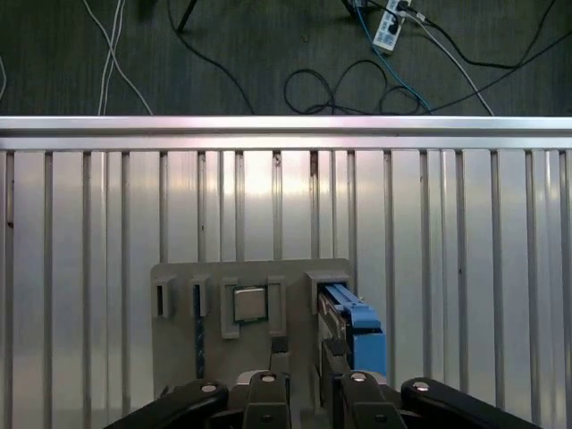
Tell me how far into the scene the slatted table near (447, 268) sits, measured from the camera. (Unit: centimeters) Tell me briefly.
The distance from the camera to the slatted table near (447, 268) is 38.3 centimeters.
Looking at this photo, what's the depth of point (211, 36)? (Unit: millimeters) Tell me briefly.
The camera is separated from point (211, 36) by 1221 millimeters.
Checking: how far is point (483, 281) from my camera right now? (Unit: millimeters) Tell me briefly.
The camera is separated from point (483, 281) by 384 millimeters.
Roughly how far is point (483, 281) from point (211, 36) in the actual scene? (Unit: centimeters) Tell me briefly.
The segment joining point (483, 281) and point (211, 36) has a length of 118.8 centimeters.
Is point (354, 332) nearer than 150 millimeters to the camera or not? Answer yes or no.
No.
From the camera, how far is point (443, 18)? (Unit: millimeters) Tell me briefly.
Measured from the camera, point (443, 18) is 1258 millimeters away.
